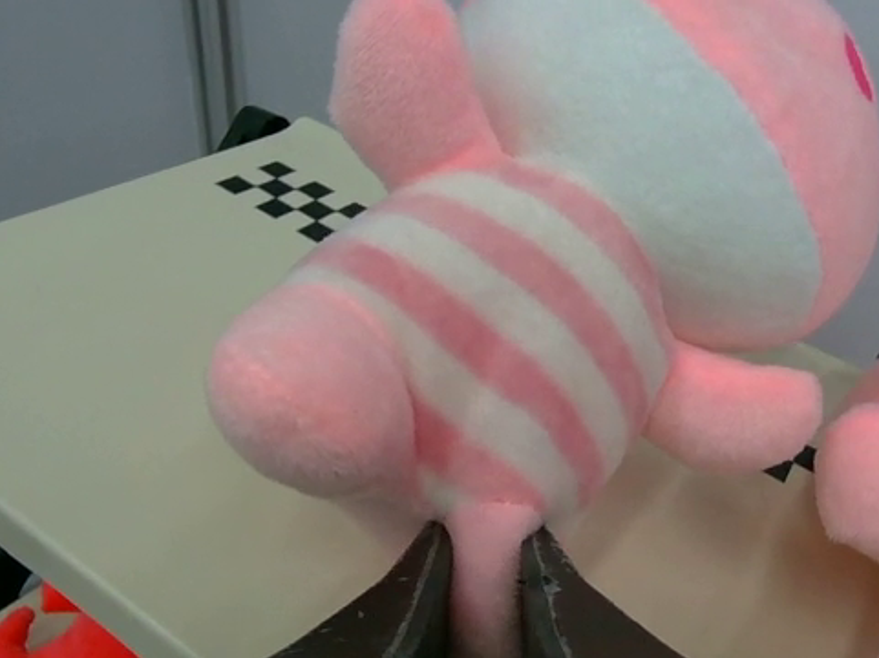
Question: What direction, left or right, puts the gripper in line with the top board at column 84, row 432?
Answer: left

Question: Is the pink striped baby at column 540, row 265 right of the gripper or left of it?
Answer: right

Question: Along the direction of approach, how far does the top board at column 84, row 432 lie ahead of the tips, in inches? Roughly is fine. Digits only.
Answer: 2

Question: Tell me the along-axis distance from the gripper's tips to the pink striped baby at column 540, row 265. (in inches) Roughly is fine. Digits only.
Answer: 1

